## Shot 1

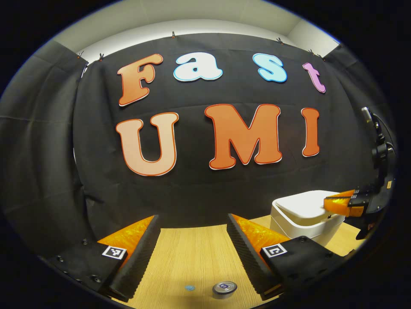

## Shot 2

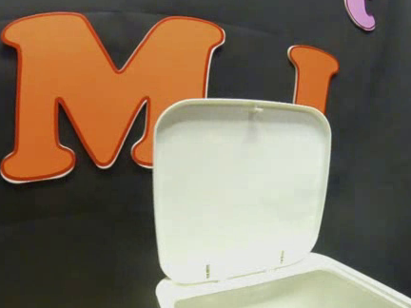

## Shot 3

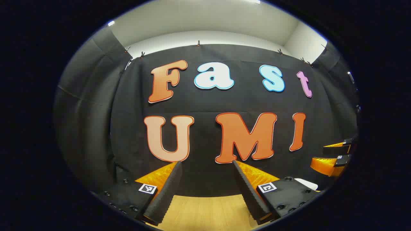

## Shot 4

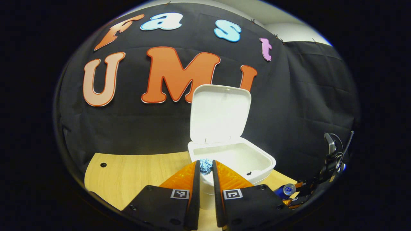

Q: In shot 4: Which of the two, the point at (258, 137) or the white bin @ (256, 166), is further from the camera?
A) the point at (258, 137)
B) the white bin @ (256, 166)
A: A
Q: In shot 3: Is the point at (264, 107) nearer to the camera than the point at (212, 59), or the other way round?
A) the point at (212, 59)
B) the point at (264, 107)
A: B
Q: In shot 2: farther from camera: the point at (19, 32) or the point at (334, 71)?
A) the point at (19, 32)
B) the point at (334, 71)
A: B
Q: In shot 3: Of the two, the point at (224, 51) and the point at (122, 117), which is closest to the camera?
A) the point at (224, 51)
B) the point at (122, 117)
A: B
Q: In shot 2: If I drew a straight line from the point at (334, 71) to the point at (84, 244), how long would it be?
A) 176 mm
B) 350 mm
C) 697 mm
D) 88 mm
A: C
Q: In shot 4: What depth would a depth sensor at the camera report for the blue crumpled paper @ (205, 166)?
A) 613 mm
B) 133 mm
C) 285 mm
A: B
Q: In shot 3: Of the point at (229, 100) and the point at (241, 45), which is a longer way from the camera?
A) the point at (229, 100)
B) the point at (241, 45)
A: B
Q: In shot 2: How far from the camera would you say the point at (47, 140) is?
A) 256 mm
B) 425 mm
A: B
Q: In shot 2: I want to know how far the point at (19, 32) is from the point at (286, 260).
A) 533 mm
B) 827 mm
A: A
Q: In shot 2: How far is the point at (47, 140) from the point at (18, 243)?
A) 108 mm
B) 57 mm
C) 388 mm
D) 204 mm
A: D
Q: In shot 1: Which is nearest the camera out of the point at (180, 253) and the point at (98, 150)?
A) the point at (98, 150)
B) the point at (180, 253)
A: B
